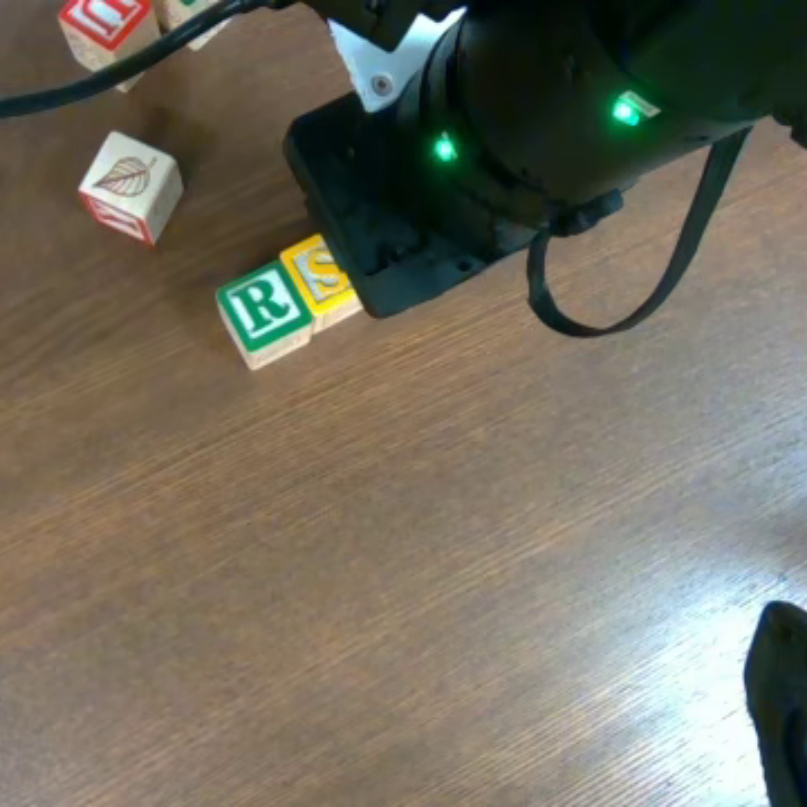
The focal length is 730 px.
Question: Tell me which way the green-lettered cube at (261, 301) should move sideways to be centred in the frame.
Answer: right

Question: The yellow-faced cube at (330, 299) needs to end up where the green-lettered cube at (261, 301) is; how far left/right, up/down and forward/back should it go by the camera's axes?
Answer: left: 3 centimeters, down: 0 centimeters, back: 0 centimeters

